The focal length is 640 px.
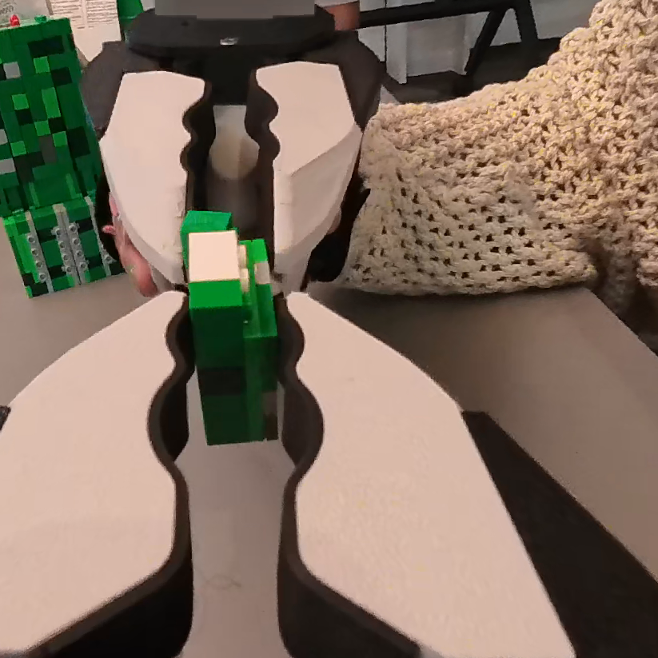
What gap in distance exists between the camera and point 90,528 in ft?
0.235

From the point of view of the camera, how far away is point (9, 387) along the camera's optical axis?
0.291m

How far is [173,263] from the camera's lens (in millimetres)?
143

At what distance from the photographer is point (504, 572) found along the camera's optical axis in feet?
0.245

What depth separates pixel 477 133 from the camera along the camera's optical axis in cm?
33.6

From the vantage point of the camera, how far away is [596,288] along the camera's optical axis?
1.196 ft

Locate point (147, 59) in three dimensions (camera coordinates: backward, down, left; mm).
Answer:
(-209, -89, 62)

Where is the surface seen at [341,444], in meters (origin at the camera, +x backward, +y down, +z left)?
(-0.089, 0.016, -0.001)

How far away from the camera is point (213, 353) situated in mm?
122

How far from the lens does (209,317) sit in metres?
0.116

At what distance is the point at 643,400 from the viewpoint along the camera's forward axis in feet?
0.897
